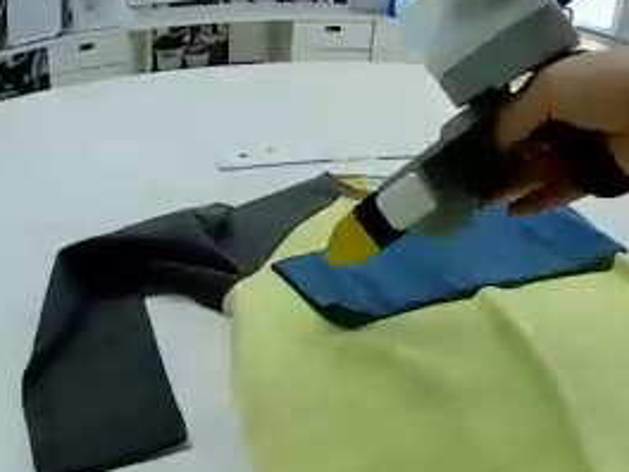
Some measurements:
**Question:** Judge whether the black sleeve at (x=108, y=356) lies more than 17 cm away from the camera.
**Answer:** Yes.

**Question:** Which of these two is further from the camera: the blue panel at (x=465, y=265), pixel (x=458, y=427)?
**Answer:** blue panel at (x=465, y=265)

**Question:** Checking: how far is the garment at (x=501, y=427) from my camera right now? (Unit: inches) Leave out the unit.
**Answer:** 9.2

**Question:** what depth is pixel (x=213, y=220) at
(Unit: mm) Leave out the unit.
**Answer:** 376

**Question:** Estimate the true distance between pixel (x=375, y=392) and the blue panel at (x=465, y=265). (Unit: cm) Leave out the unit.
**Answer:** 14.5

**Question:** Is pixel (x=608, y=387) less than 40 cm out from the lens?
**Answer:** Yes.

